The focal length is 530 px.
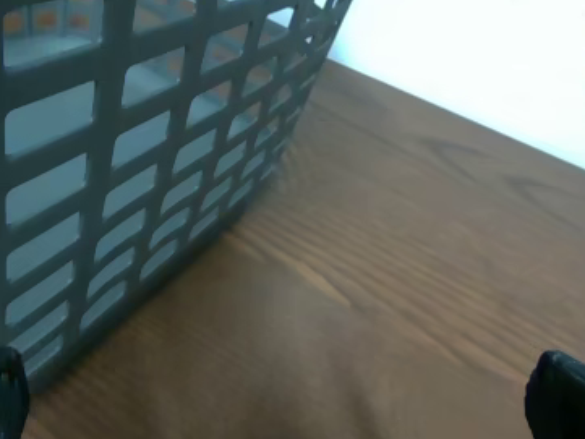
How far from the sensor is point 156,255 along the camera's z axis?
9.68 inches

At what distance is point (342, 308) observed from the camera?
32.8 centimetres

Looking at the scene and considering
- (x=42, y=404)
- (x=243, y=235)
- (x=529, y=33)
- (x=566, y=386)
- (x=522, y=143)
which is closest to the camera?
(x=566, y=386)

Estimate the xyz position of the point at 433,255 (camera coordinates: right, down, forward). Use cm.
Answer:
(10.3, 2.6, 39.0)

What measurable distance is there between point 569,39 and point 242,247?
394 mm

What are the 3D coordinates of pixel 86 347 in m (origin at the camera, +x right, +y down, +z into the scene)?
(-0.098, 0.061, 0.249)

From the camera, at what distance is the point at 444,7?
53.1 centimetres

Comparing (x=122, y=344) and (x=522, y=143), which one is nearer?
(x=122, y=344)

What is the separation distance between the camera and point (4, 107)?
0.344 feet

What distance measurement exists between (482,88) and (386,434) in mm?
413

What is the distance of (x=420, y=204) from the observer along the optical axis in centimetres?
43.4

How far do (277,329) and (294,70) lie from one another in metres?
0.144

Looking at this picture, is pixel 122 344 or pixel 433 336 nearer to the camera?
pixel 122 344

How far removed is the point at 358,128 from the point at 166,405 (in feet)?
1.075

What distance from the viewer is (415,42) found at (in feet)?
1.840

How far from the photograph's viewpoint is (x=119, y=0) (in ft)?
0.376

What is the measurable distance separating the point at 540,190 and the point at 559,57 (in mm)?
136

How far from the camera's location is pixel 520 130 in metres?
0.572

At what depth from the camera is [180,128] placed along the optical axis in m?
0.178

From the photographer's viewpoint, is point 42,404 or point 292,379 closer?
point 42,404

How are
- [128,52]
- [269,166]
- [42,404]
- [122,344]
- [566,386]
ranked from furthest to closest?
[269,166]
[122,344]
[42,404]
[128,52]
[566,386]

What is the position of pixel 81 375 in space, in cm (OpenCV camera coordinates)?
(-10.1, 7.4, 25.0)

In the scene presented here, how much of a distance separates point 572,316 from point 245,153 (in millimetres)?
275
